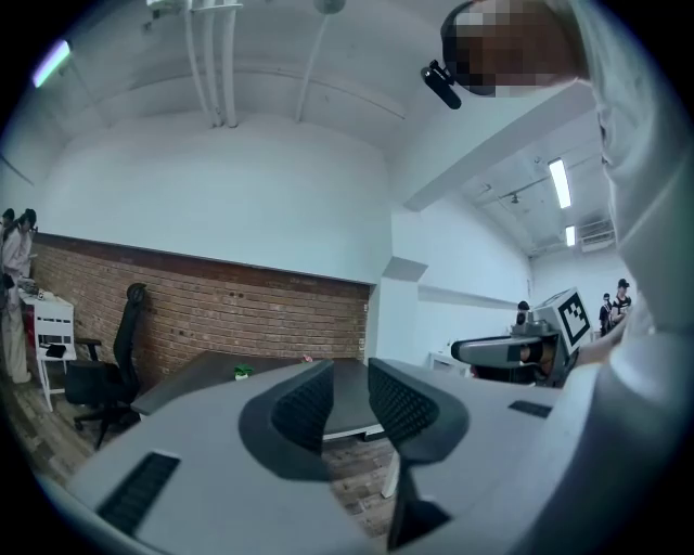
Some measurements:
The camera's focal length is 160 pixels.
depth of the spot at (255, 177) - 111 centimetres.
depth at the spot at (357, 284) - 147 centimetres.
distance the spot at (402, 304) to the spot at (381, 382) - 138 centimetres.
